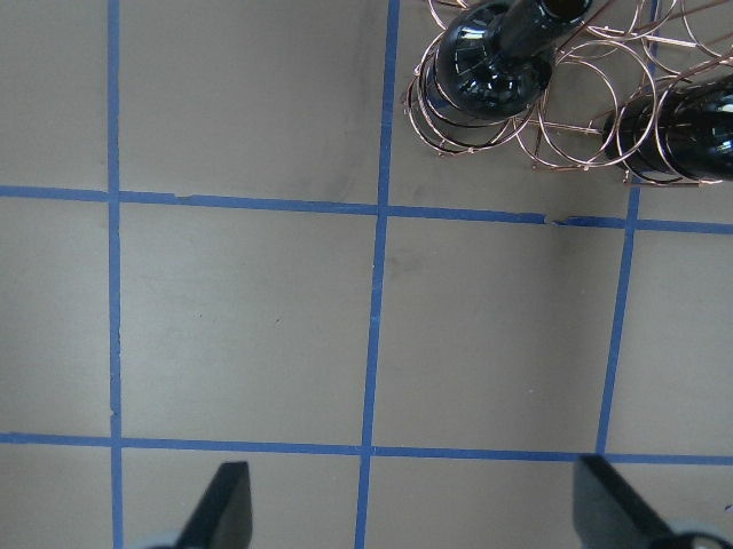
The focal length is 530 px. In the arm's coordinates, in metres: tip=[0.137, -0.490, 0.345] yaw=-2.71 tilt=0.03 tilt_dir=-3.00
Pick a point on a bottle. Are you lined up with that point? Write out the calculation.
Bottle: pixel (695, 117)
Going straight down, the gripper lands at: (371, 299)
Gap right in the picture ≈ 0.213 m
Gap up in the picture ≈ 0.140 m
Picture right, in the arm's axes = (cos(yaw), sin(yaw)) = (cos(-2.71), sin(-2.71)) = (-0.908, -0.418)
Picture up, in the arm's axes = (-sin(yaw), cos(yaw)) = (0.418, -0.908)
Move = gap right × picture right + gap up × picture up = 0.213 × (-0.908, -0.418) + 0.140 × (0.418, -0.908) = (-0.135, -0.216) m
Goal = tip + move = (0.137, -0.490) + (-0.135, -0.216) = (0.002, -0.706) m
Length of the move = √((-0.135)² + (-0.216)²) = 0.255 m
Lined up (within 0.02 m)? 0.255 ≥ 0.02, so no
